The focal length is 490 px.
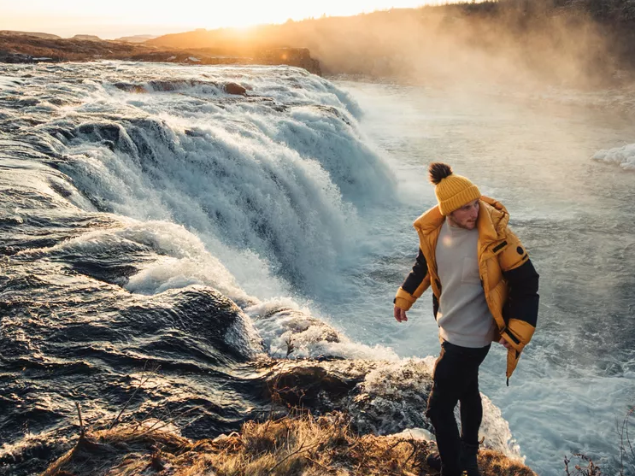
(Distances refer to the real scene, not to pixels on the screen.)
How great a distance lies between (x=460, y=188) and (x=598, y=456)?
4420 millimetres

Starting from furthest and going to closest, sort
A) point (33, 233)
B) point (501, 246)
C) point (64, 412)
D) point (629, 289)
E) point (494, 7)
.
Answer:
point (494, 7)
point (629, 289)
point (33, 233)
point (64, 412)
point (501, 246)

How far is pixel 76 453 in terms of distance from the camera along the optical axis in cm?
270

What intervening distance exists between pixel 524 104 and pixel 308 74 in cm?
1474

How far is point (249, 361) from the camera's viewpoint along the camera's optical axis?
423 cm

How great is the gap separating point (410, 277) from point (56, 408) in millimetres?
2452

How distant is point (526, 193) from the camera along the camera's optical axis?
14298 mm

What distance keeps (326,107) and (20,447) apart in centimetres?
1582

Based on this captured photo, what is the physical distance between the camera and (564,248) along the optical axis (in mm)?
10724

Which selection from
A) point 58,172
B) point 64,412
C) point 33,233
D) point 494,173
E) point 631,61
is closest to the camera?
point 64,412

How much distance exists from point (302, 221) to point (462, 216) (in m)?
7.93

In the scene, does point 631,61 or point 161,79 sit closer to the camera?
point 161,79

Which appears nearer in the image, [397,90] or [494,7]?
[397,90]

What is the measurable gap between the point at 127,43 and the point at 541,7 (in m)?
41.9

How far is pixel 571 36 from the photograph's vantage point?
4570cm

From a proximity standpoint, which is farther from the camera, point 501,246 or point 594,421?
point 594,421

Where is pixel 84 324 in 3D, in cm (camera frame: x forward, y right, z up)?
(420, -199, -74)

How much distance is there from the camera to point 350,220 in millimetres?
12278

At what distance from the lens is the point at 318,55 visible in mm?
66602

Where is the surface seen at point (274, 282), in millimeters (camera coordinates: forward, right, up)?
(8429, -730, -758)

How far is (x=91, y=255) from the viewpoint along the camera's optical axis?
5.39 m

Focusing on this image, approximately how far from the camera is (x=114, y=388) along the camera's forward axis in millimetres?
3497

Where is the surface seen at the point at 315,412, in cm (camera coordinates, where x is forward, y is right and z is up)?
(361, -1, -127)
